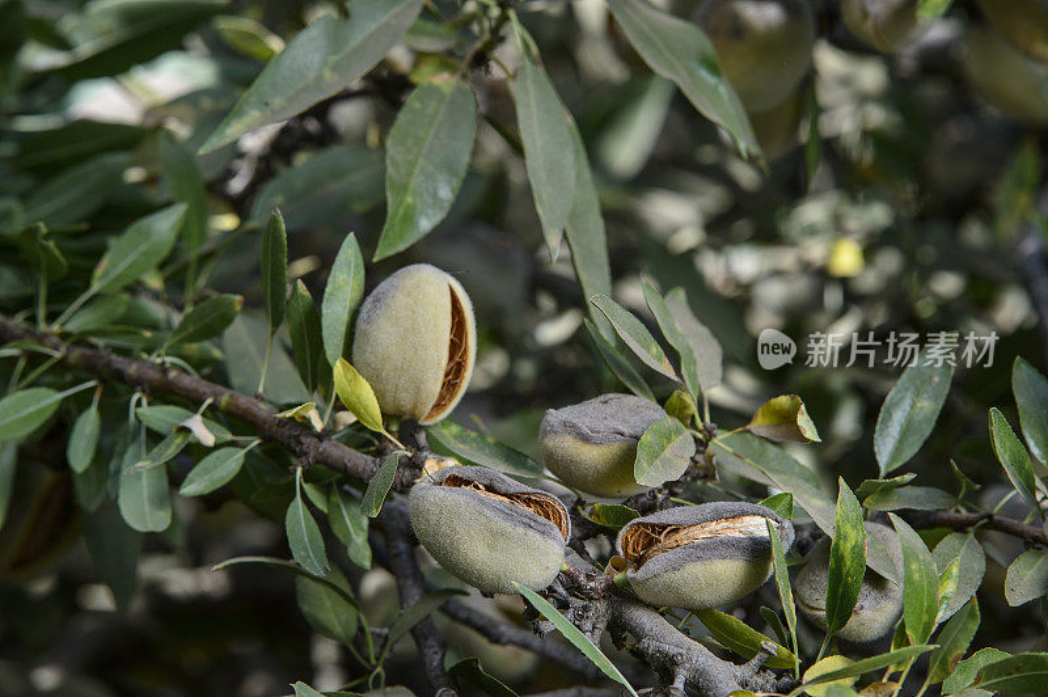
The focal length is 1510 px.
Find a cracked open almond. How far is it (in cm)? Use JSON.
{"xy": [701, 553], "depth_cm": 34.4}
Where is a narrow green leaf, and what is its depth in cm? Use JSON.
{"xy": [546, 148], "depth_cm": 43.7}
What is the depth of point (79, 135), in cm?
53.6
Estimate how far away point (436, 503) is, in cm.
34.5
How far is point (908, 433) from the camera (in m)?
0.42
